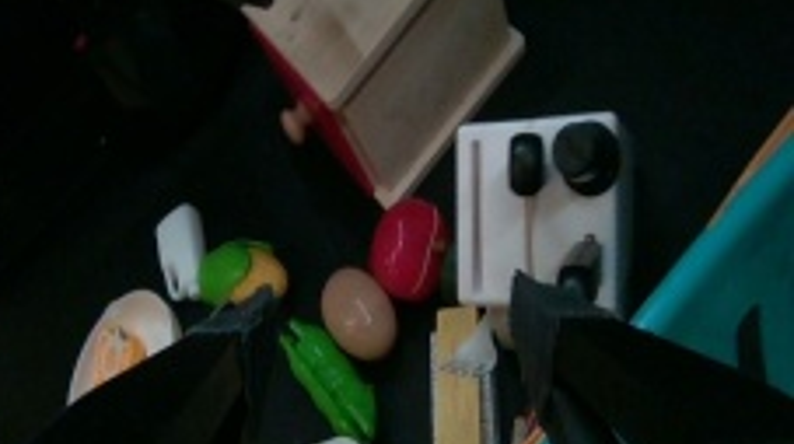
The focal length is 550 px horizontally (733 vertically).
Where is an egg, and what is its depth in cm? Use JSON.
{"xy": [358, 312], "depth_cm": 36.5}
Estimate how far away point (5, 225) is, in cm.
67.0
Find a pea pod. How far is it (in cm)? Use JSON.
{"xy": [327, 372], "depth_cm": 36.6}
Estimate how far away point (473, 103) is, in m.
0.411
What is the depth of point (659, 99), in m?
0.362
